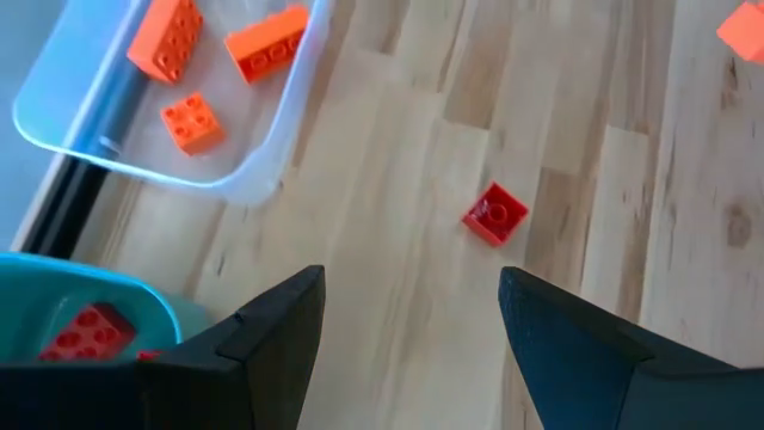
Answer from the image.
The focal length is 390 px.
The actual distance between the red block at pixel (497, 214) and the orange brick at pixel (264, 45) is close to 206 mm.
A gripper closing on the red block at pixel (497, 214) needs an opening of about 31 mm.
